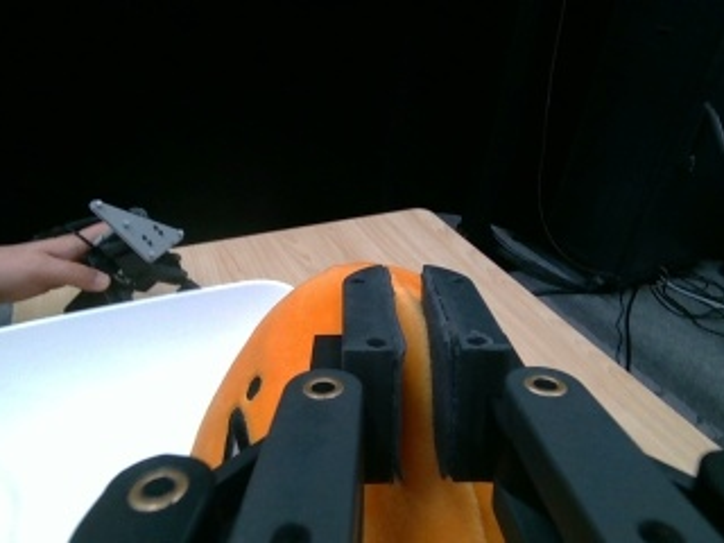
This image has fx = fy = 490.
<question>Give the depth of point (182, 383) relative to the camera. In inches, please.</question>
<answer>15.5in.</answer>
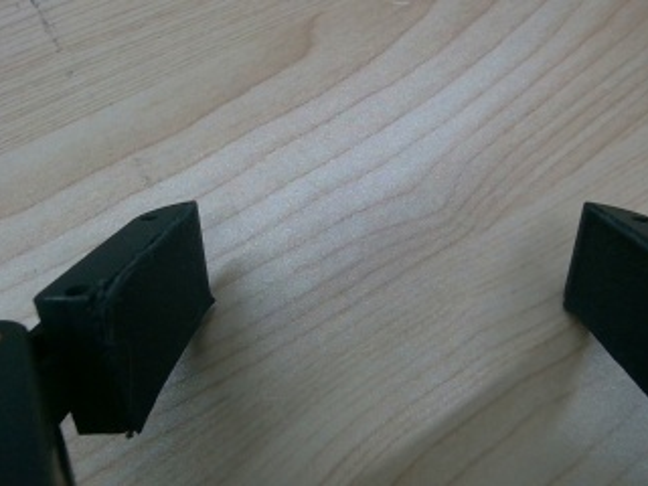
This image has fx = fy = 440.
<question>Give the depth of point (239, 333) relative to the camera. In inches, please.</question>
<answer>4.0in.</answer>
